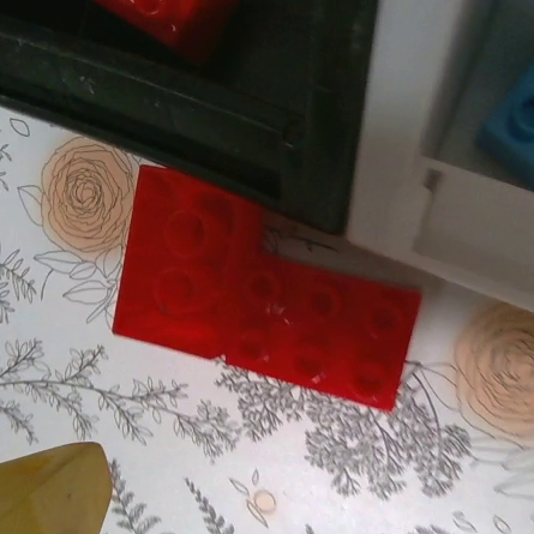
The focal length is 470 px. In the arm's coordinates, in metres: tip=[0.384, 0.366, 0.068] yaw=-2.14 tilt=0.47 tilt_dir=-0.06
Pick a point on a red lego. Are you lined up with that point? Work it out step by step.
Red lego: pixel (203, 294)
Where the gripper would land: (352, 415)
Gap right in the picture ≈ -0.039 m
Gap up in the picture ≈ 0.032 m
Picture right, in the arm's axes = (cos(yaw), sin(yaw)) = (cos(-2.14), sin(-2.14)) = (-0.539, -0.842)
Picture up, in the arm's axes = (-sin(yaw), cos(yaw)) = (0.842, -0.539)
Move = gap right × picture right + gap up × picture up = -0.039 × (-0.539, -0.842) + 0.032 × (0.842, -0.539) = (0.048, 0.016) m
New position = tip + move = (0.384, 0.366) + (0.048, 0.016) = (0.432, 0.382) m
Length of the move = √(0.048² + 0.016²) = 0.051 m
Lined up (within 0.02 m)? 0.051 ≥ 0.02, so no
